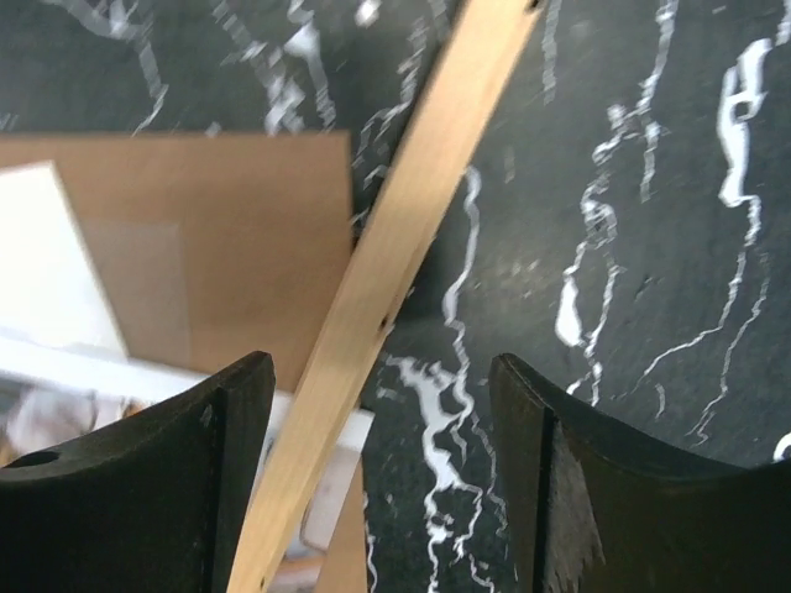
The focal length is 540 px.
| the wood strip @ (356,305) left/right from fingers (cm) | left: 0.8 |
| fingertips to the wood strip @ (356,305) along approach axis (cm) | 3.2 |
